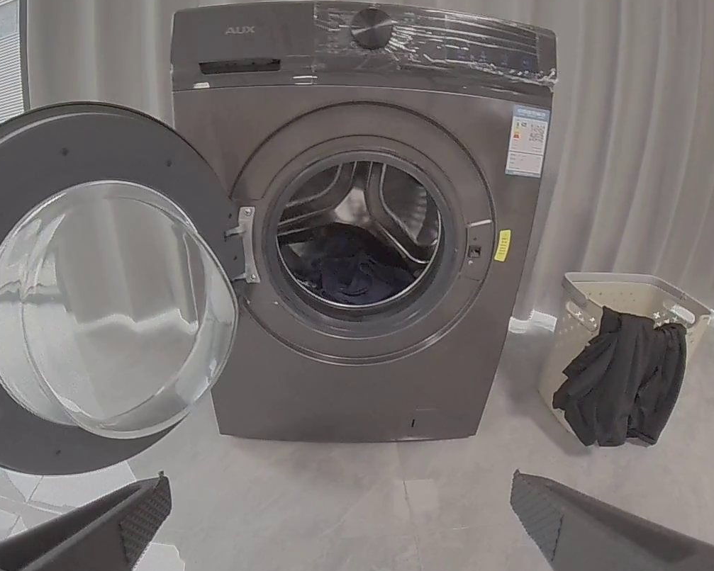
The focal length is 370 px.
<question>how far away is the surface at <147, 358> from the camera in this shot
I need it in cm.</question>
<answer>41.4 centimeters.</answer>
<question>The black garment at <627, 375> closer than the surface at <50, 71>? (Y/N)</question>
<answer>Y.</answer>
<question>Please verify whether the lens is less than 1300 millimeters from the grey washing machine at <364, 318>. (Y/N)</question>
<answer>Y.</answer>
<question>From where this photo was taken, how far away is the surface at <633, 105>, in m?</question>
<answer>1.033 meters.</answer>
